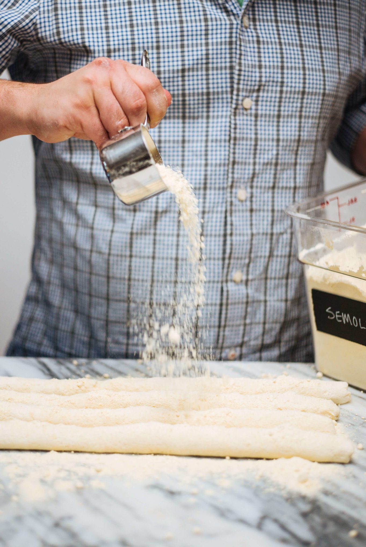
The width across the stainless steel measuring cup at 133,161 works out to 5.6 cm.
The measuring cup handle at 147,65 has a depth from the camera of 69.1 cm.
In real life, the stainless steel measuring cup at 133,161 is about 14.0 cm long.
